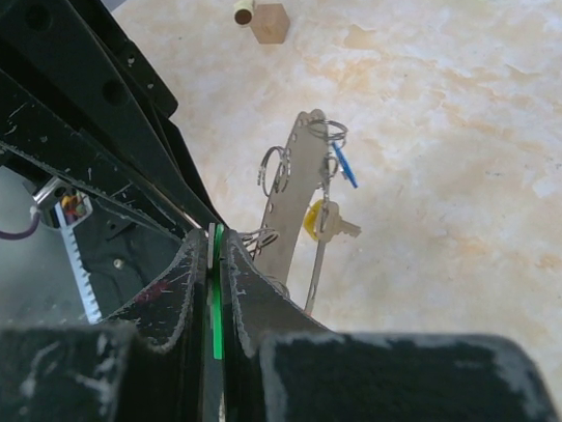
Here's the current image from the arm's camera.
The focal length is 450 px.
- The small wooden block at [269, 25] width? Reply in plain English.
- Close to 43 millimeters.
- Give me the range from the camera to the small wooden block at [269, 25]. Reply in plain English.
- The camera is 471 millimeters from the small wooden block at [269, 25].
